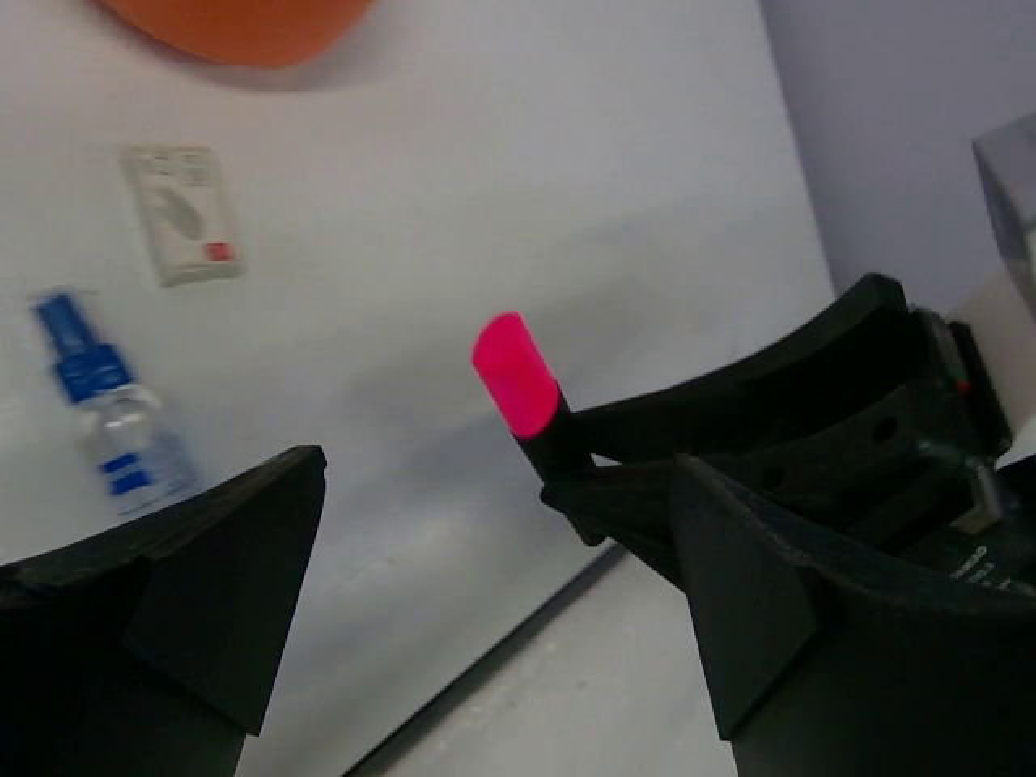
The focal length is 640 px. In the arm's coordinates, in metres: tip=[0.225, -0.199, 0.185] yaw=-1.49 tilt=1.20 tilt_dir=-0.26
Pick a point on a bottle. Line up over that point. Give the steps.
Bottle: at (127, 437)
Spot straight below the gripper: (252, 486)
Error right in the picture ≈ -0.054 m
Error up in the picture ≈ 0.014 m
Picture right, in the arm's axes = (cos(yaw), sin(yaw)) = (cos(-1.49), sin(-1.49)) = (0.081, -0.997)
Picture up, in the arm's axes = (-sin(yaw), cos(yaw)) = (0.997, 0.081)
Move = error right × picture right + error up × picture up = -0.054 × (0.081, -0.997) + 0.014 × (0.997, 0.081) = (0.010, 0.055) m
New position = tip + move = (0.225, -0.199) + (0.010, 0.055) = (0.235, -0.144) m
Length of the move = √(0.010² + 0.055²) = 0.056 m
Lined up to begin with (within 0.02 m)? 0.056 ≥ 0.02, so no
